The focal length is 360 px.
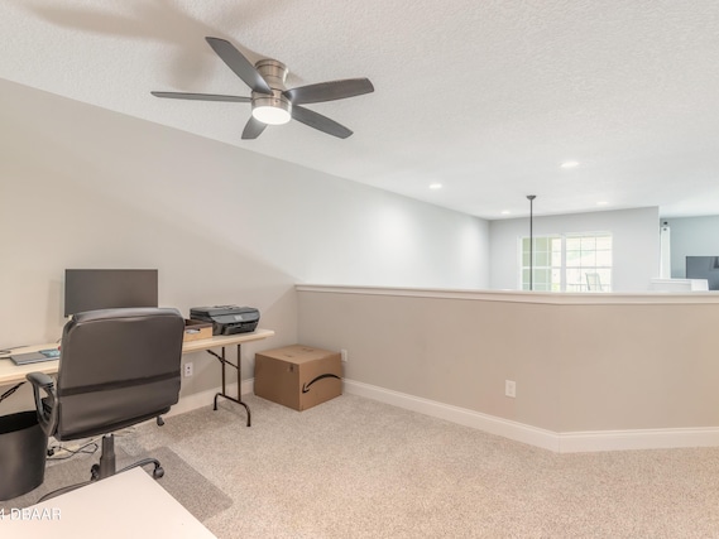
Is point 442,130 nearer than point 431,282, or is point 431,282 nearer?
point 442,130

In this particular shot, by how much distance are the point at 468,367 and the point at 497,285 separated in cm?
569

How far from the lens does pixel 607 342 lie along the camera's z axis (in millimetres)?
2469

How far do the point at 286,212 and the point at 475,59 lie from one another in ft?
8.13

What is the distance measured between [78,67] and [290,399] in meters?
2.76

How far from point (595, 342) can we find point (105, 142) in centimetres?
378

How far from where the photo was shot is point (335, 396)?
11.4 feet

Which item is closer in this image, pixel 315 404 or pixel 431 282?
pixel 315 404

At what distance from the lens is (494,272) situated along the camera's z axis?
26.8 ft

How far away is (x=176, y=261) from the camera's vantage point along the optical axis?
3117 mm

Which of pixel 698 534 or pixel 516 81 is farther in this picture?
pixel 516 81

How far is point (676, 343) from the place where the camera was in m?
2.50

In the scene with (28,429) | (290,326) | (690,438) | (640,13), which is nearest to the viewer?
(640,13)

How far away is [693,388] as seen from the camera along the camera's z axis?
2.53 m

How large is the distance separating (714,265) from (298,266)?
808cm

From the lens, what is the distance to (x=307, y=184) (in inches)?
165

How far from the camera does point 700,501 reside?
1.93 meters

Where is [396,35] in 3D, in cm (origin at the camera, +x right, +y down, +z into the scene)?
(19, -118, 184)

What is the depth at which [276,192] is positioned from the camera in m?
3.86

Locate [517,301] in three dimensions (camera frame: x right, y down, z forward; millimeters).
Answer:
(1144, 229, 2627)

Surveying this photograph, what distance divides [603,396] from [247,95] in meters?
3.21

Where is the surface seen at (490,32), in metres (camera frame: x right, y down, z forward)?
(0.65, -1.17, 1.79)

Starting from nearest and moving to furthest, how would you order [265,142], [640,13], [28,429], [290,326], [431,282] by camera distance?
[640,13] → [28,429] → [265,142] → [290,326] → [431,282]
